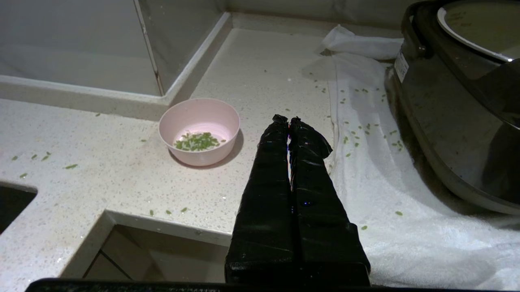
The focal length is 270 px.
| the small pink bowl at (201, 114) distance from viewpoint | 44.2 cm |
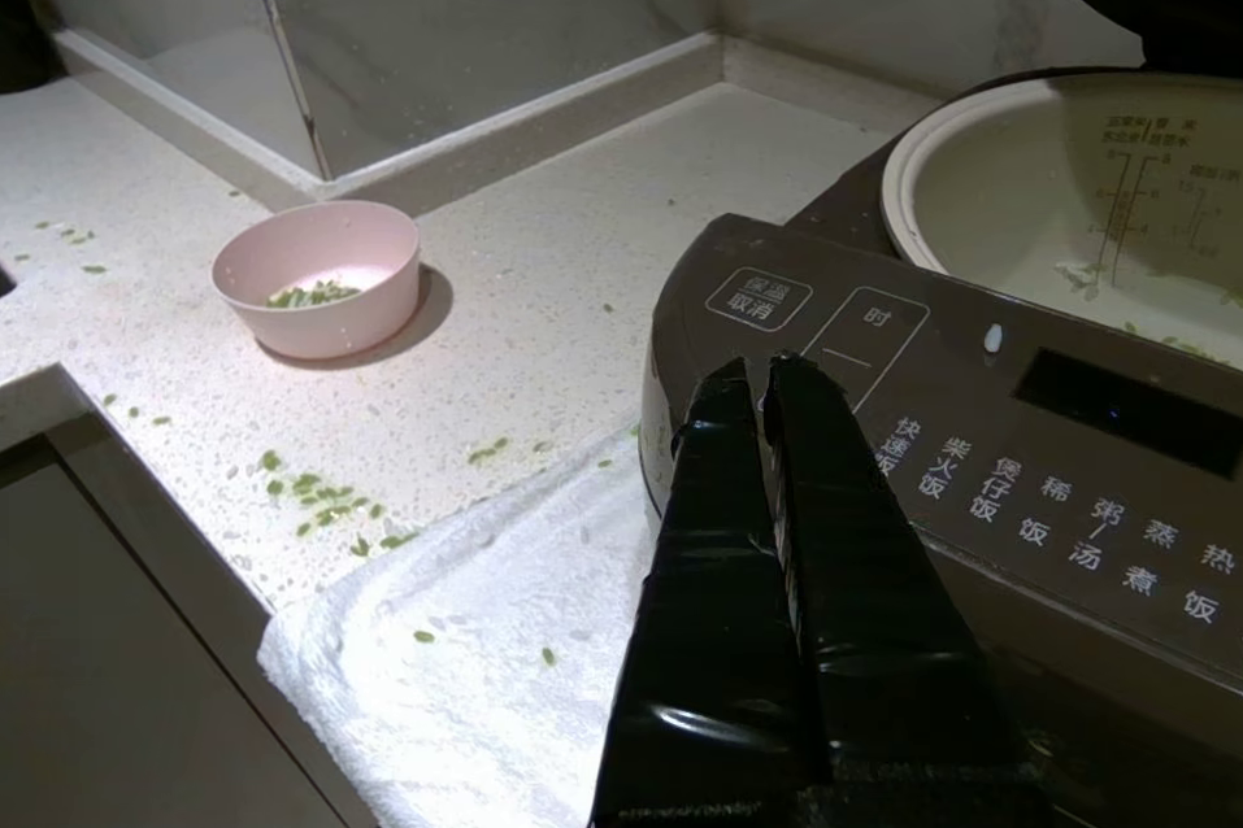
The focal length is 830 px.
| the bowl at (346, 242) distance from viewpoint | 54.9 cm |
